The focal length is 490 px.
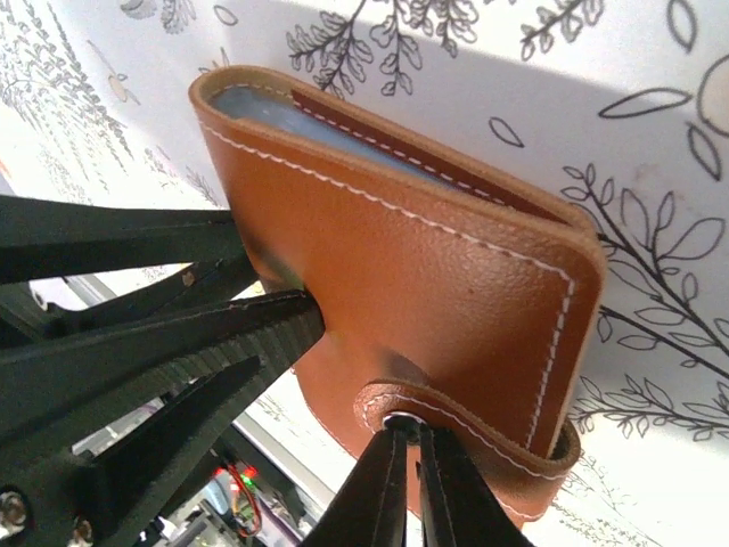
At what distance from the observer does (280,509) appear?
0.348 meters

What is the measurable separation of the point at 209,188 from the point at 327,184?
0.085 meters

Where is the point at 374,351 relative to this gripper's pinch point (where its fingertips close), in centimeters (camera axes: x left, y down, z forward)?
(0.9, -1.9, 0.2)

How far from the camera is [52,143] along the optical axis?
0.829ft

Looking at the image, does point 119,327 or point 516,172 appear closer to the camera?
point 516,172

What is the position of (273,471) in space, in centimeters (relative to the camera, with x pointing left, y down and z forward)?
(5.9, 13.0, 32.7)

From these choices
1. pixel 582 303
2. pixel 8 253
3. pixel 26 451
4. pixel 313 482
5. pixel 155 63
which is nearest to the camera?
pixel 582 303

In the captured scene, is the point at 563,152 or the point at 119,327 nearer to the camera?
the point at 563,152

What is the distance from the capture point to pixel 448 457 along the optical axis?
0.076 m

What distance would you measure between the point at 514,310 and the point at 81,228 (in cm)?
8.9

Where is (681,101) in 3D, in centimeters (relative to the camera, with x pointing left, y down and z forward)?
(-3.2, -1.7, 4.6)

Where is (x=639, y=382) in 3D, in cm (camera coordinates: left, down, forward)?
(-4.2, 1.7, 7.1)

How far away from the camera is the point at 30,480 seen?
0.302ft

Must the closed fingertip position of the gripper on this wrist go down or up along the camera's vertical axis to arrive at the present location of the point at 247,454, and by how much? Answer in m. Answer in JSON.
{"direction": "down", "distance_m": 0.088}

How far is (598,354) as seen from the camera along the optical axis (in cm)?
7.4

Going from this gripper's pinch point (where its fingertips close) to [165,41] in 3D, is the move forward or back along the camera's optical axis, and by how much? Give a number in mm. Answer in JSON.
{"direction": "forward", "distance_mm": 21}

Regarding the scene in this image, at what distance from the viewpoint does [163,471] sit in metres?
0.109

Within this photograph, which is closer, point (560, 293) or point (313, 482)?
point (560, 293)

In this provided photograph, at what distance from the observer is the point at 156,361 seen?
8.9 centimetres

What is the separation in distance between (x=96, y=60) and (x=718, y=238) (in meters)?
0.166

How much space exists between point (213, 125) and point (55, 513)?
79 millimetres

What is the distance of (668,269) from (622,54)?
27 mm

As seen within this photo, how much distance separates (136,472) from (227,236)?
0.181 ft

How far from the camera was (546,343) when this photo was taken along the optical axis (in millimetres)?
60

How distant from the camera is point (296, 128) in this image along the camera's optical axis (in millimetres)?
86

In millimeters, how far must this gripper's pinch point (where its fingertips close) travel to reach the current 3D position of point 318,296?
37

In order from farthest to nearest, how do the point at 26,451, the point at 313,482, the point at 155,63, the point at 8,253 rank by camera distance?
the point at 313,482
the point at 155,63
the point at 8,253
the point at 26,451
